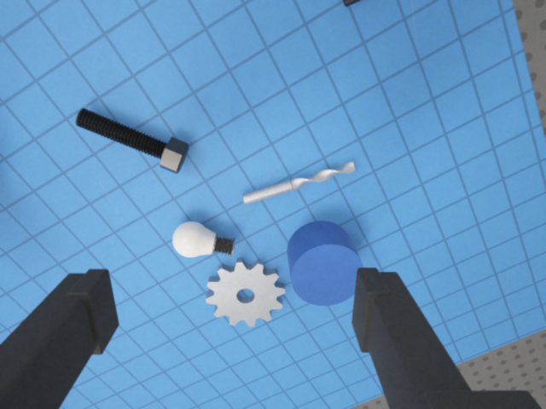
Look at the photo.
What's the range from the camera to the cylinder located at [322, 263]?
225 millimeters or so.
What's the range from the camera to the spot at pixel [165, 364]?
299 millimeters or so.
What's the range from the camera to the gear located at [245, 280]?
260 millimeters or so.
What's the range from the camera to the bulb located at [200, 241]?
230 millimeters or so.
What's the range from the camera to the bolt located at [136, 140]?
209 millimeters or so.
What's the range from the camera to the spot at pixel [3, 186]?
231 millimeters or so.
